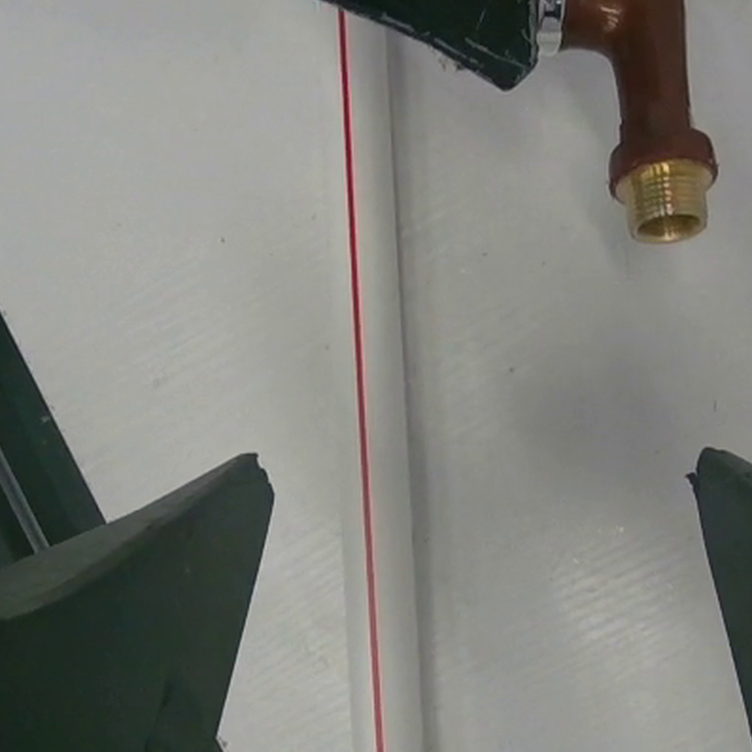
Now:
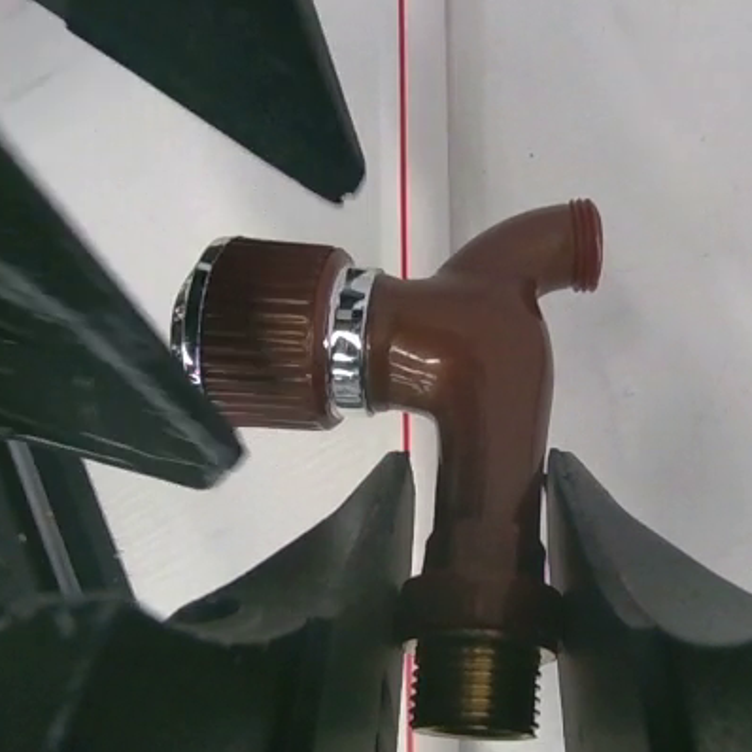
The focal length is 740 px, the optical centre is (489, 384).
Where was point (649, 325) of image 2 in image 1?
[581, 162]
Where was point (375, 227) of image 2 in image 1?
[305, 67]
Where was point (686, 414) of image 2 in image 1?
[618, 245]
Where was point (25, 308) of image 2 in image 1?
moved
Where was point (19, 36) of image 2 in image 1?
out of view
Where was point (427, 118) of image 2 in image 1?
out of view
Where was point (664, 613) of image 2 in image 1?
on the gripper
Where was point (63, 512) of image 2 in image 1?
out of view
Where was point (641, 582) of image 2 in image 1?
on the gripper
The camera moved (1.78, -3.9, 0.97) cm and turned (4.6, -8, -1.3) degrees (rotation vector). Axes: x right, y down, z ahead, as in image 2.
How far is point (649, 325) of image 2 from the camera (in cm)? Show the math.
In image 1: (581, 162)
Lens distortion: small
With the camera's turn undone = (581, 162) rotated by (-4.6, 8, 1.3) degrees = (690, 224)
Disparity in y = 224 − 325 = -101 px
Pixels from centre = 224 − 384 = -160 px
Depth = (focal length × move down − pixels from centre × move ahead) / disparity = (740 × (-3.9) − (-160) × 0.97) / (-101) = (-2886 − (-155.2)) / (-101) = -2730.8 / (-101) = 27.0 cm
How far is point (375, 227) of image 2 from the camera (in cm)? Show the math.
In image 1: (305, 67)
Lens distortion: small
With the camera's turn undone = (305, 67) rotated by (-4.6, 8, 1.3) degrees = (422, 139)
Disparity in y = 139 − 227 = -88 px
Pixels from centre = 139 − 384 = -245 px
Depth = (focal length × move down − pixels from centre × move ahead) / disparity = (740 × (-3.9) − (-245) × 0.97) / (-88) = (-2886 − (-237.65)) / (-88) = -2648.35 / (-88) = 30.1 cm
